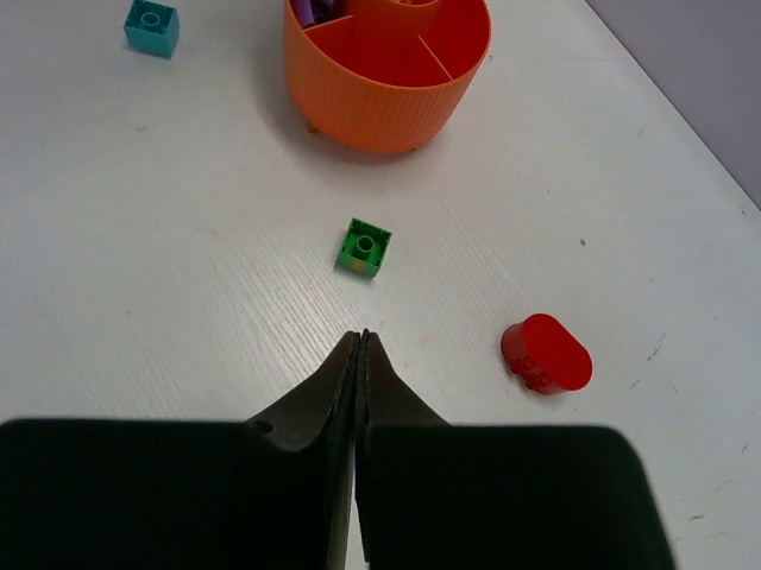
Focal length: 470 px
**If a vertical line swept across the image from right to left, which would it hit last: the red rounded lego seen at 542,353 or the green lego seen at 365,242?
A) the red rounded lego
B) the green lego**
B)

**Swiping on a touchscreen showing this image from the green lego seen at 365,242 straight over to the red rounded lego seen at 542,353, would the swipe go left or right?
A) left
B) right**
B)

